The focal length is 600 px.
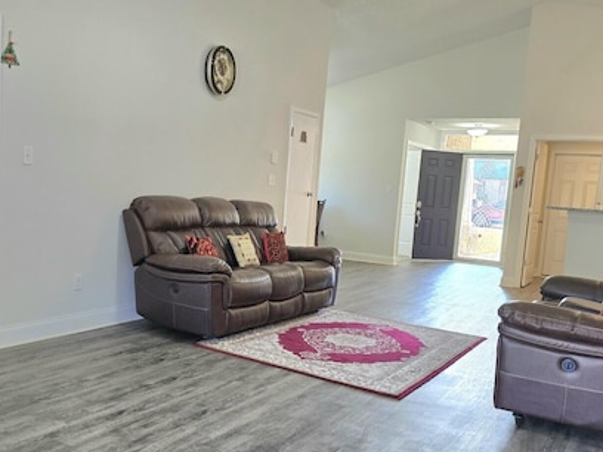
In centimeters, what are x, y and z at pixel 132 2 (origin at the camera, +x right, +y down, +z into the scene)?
(-125, -165, 440)

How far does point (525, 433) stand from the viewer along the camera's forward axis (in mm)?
2986

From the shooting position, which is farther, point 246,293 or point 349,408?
point 246,293

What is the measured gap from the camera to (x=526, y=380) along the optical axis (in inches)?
117

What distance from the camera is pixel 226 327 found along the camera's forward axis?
13.5 ft

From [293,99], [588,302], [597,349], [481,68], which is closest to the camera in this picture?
[597,349]

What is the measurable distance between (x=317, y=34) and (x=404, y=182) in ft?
11.5

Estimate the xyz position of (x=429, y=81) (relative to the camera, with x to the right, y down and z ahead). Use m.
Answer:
(1.90, -2.16, 9.36)

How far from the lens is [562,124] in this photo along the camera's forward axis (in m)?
8.05

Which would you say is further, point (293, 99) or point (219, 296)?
point (293, 99)

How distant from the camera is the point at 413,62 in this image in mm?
9465

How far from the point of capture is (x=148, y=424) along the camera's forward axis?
8.77 feet

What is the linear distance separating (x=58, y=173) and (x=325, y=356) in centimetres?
217

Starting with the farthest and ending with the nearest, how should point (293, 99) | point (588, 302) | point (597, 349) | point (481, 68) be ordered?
point (481, 68)
point (293, 99)
point (588, 302)
point (597, 349)

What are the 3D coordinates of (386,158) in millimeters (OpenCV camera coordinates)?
(1315, -1048, 9668)

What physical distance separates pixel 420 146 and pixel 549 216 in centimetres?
228

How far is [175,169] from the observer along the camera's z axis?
16.3 feet

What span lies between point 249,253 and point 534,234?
17.5ft

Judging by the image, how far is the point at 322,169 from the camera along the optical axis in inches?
404

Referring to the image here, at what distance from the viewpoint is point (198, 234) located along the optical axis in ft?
15.9

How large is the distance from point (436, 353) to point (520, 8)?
5532 millimetres

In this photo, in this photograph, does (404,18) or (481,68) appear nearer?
(404,18)

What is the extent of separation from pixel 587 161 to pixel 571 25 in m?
2.21
